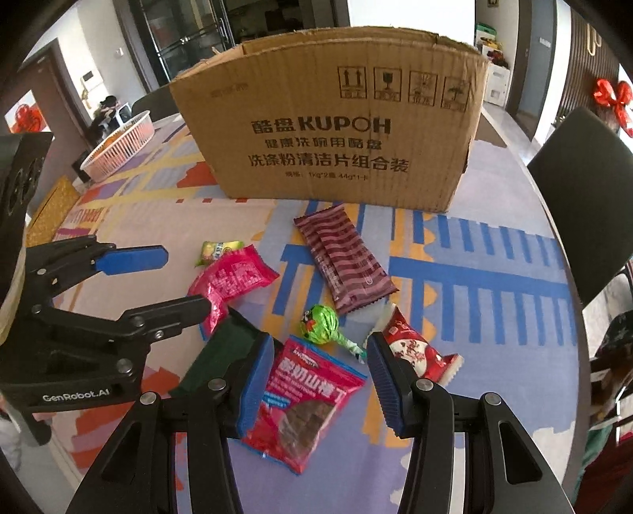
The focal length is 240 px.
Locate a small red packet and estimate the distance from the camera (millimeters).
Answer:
(415, 352), 131 millimeters

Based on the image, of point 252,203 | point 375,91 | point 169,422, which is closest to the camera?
point 169,422

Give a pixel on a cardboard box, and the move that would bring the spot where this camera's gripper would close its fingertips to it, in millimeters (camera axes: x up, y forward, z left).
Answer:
(332,119), offset (142, 14, -8)

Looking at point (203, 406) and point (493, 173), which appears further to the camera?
point (493, 173)

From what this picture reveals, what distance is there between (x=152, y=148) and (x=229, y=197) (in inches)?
16.04

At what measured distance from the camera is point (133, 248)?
13.8cm

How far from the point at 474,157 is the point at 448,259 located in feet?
0.60

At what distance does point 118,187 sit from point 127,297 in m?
0.34

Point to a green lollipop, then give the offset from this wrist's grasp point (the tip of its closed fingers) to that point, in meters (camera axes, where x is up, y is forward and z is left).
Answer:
(319, 320), offset (0.007, 0.016, 0.002)

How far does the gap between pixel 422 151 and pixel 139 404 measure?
8.28 inches

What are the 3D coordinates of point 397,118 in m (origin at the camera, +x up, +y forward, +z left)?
(0.101, 0.131, -0.051)

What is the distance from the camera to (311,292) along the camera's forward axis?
0.596 feet

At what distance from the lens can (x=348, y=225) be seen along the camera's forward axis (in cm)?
20.0

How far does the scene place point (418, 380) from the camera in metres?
0.08

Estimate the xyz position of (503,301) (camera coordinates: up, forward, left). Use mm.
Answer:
(-23, 153, -146)

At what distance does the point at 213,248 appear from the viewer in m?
0.20

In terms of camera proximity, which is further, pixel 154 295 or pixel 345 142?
pixel 154 295

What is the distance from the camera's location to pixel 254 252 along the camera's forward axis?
7.71 inches

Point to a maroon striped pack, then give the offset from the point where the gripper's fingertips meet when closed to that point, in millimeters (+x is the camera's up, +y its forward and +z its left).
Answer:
[344,261], offset (45, 52, -17)

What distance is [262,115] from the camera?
149mm

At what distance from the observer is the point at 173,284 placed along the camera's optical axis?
0.670 feet
